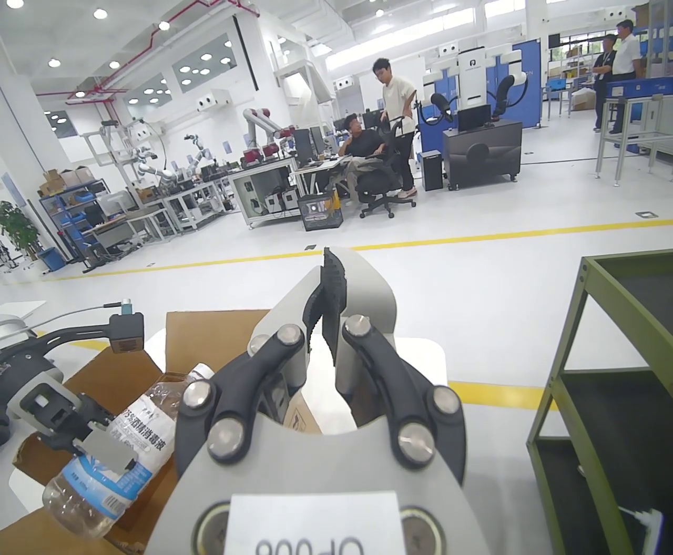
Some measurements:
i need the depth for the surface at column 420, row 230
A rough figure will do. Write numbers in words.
two hundred forty-seven centimetres
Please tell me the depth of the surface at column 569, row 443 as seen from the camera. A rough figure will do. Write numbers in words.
sixty-nine centimetres
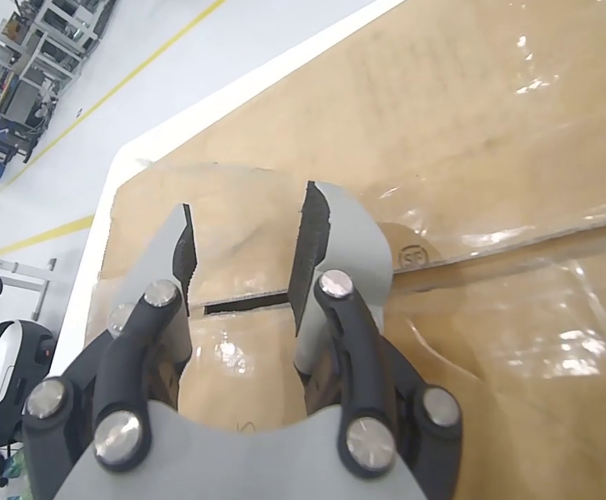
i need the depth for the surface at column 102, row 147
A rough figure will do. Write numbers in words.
two hundred forty centimetres
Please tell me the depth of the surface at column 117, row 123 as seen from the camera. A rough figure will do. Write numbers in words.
two hundred thirty-eight centimetres
